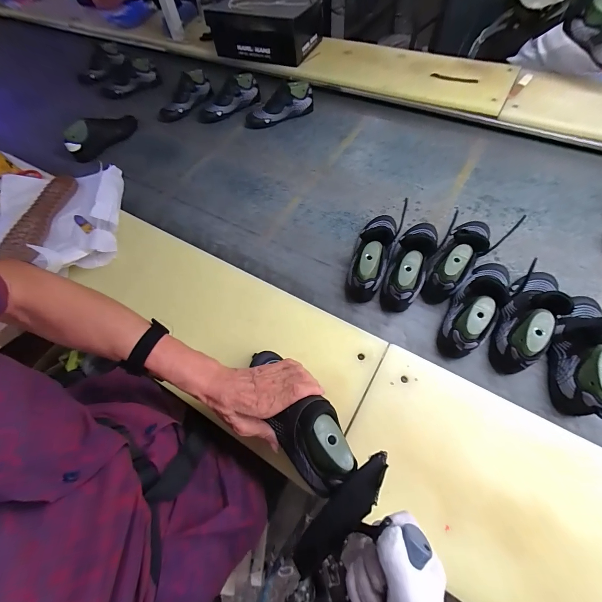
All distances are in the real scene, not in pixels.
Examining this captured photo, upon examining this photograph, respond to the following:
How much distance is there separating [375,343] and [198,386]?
298 millimetres

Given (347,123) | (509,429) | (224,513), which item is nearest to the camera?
(224,513)

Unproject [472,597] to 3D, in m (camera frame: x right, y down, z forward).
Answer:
(0.209, 0.362, 0.358)

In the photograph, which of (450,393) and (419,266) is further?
(419,266)

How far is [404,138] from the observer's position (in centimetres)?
90.3

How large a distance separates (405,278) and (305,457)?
0.352 meters

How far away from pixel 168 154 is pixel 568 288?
45.23 inches

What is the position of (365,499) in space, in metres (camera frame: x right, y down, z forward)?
(0.076, 0.235, 0.347)

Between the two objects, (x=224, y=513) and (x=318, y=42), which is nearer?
(x=224, y=513)

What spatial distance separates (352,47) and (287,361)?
3.990ft

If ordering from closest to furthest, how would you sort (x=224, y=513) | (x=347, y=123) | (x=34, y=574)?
(x=34, y=574) < (x=224, y=513) < (x=347, y=123)

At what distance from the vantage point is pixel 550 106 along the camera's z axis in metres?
0.865

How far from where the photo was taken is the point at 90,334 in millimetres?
357

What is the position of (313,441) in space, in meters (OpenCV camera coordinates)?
(0.015, 0.177, 0.369)

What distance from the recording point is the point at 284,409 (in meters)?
0.399

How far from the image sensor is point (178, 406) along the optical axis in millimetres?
492

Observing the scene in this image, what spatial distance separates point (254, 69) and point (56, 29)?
5.093ft

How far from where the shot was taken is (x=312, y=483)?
0.384 m

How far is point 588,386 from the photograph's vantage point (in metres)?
0.460

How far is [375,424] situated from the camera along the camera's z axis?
473 millimetres

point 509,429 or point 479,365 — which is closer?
point 509,429

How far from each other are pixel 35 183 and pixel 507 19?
58.25 inches

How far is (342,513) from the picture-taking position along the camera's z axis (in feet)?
1.147
